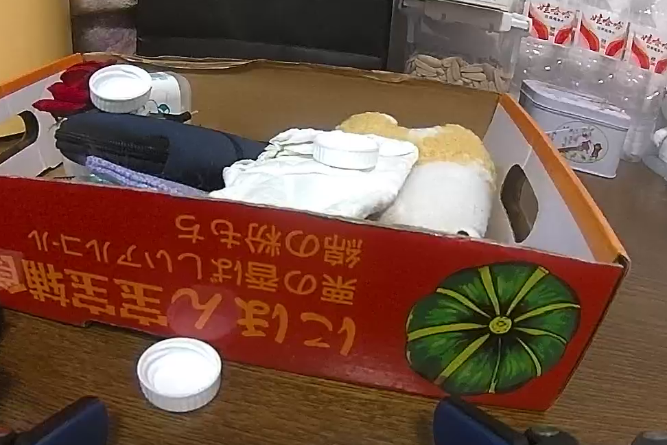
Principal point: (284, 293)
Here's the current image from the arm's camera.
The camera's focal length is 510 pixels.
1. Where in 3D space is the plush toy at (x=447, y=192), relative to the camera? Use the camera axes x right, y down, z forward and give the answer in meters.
(0.081, -0.038, 0.226)
